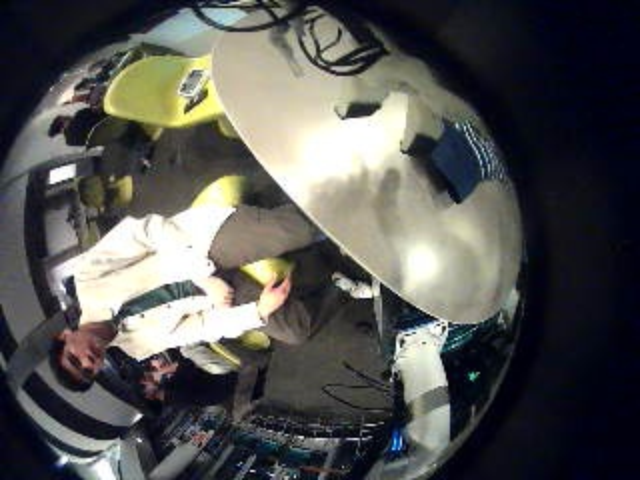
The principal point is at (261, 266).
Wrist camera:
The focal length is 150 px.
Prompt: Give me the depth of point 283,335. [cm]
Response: 52

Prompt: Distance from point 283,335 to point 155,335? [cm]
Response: 47

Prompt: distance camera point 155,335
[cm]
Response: 45

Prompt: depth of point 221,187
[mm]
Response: 543

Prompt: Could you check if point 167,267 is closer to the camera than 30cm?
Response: no

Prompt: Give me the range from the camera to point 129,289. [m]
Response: 0.38

